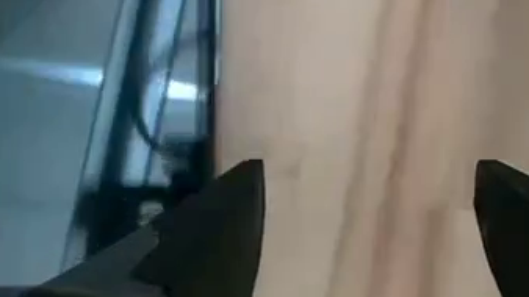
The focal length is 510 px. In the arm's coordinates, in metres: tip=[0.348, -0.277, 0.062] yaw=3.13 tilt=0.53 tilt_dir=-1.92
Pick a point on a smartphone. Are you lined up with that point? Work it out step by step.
Smartphone: pixel (91, 77)
Where the gripper would land: (318, 178)
Gap right in the image: about -0.078 m
Gap up in the image: about 0.035 m
Image right, in the arm's axes = (cos(yaw), sin(yaw)) = (cos(3.13), sin(3.13)) = (-1.000, 0.012)
Image up, in the arm's axes = (-sin(yaw), cos(yaw)) = (-0.012, -1.000)
Move = gap right * image right + gap up * image up = -0.078 * (-1.000, 0.012) + 0.035 * (-0.012, -1.000) = (0.078, -0.036) m
New position = tip + move = (0.348, -0.277) + (0.078, -0.036) = (0.426, -0.313) m
Length of the move = sqrt(0.078^2 + (-0.036)^2) = 0.086 m
Lined up (within 0.02 m)? 0.086 >= 0.02, so no
